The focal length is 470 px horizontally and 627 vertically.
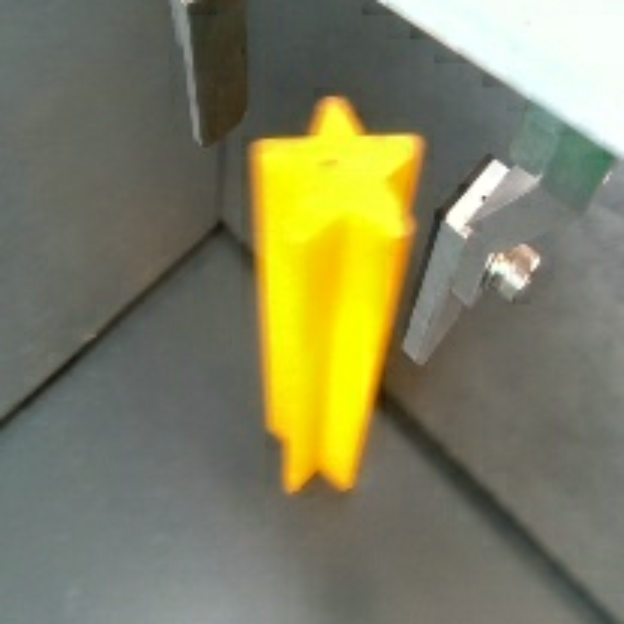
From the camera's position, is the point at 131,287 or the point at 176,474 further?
the point at 131,287

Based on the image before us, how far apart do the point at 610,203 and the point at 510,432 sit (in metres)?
0.094

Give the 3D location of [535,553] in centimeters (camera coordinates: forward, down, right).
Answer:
(24.8, 9.2, 11.4)

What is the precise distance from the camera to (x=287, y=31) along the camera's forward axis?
0.309 m

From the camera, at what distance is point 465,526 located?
0.827ft

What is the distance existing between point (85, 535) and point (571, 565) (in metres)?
0.242

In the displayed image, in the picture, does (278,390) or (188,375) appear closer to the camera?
(278,390)

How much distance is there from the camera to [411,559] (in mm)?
243

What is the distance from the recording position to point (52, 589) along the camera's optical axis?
0.740 feet

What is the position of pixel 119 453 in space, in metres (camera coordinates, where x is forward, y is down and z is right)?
(0.259, 0.060, -0.109)

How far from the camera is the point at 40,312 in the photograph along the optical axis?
266mm

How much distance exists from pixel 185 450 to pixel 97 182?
5.30 inches

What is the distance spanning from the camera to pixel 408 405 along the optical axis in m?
0.269

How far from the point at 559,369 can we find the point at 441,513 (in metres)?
0.081

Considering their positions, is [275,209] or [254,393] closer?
[275,209]

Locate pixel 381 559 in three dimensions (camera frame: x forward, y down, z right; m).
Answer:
(0.242, 0.094, 0.035)

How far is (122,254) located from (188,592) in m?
0.157

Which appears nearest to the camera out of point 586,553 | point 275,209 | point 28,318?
point 275,209

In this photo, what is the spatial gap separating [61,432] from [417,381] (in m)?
0.204

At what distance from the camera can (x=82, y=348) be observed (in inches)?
11.32

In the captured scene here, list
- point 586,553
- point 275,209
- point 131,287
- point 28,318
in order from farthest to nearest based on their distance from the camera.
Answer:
point 131,287 → point 28,318 → point 586,553 → point 275,209

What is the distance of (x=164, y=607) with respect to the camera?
226 millimetres

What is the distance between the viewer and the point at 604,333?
0.752 feet
